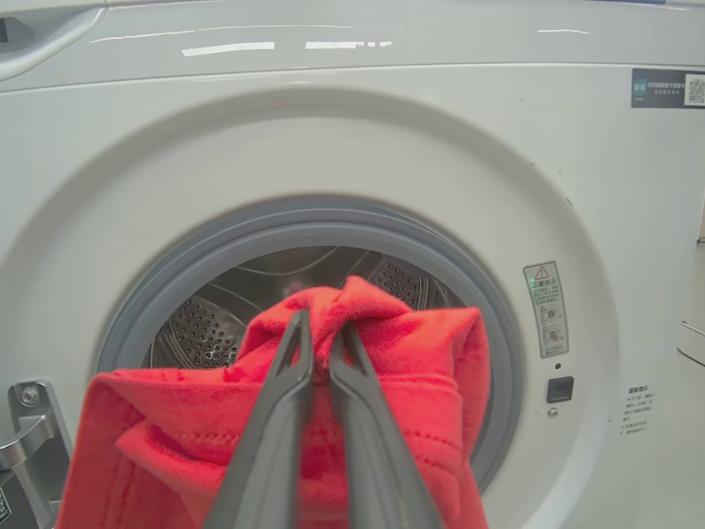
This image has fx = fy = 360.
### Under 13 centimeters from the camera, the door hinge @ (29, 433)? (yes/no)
No

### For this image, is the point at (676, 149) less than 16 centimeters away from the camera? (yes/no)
No

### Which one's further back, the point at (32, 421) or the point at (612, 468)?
The point at (612, 468) is deeper.

